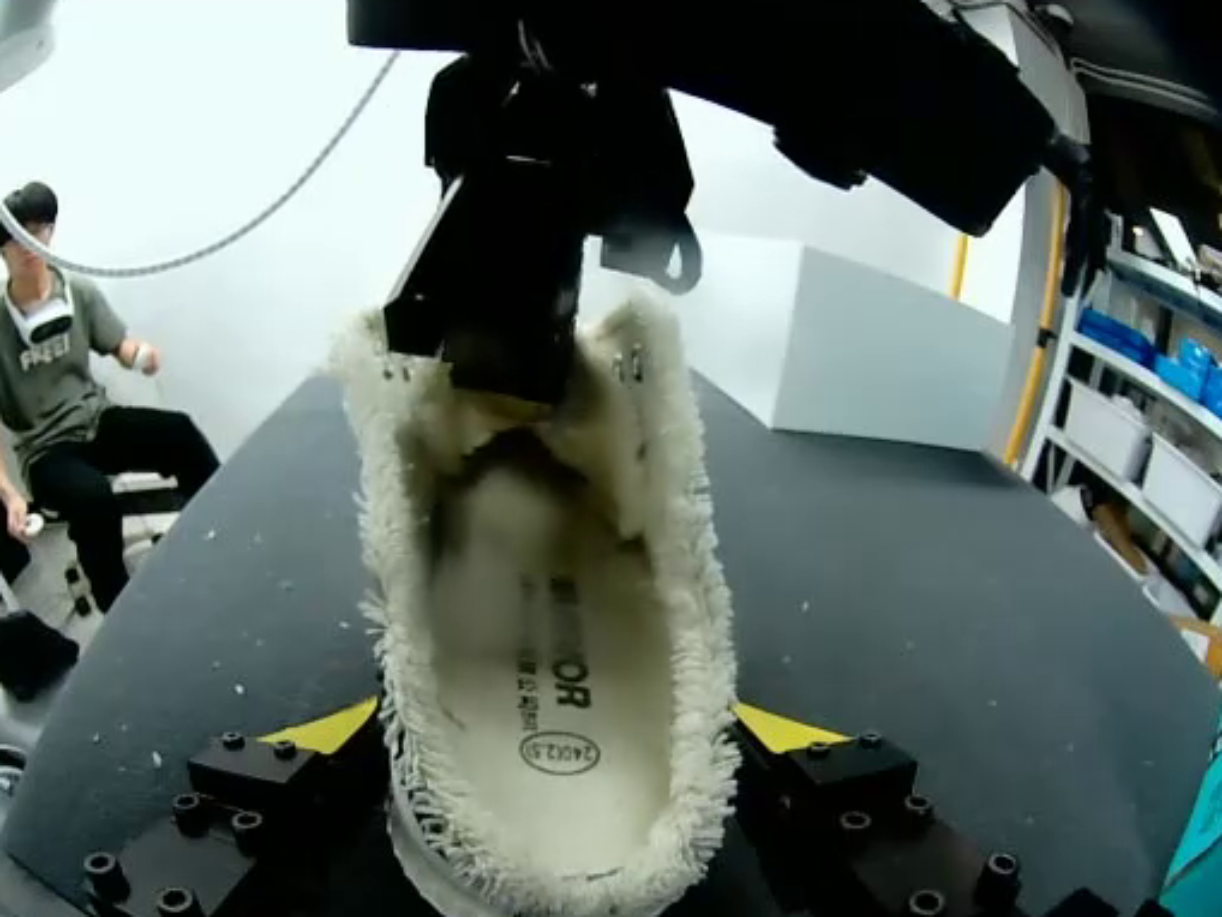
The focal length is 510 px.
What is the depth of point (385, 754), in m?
0.098
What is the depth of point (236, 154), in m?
0.958
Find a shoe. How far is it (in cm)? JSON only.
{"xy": [562, 802], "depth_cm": 9.1}
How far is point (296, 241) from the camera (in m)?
1.166
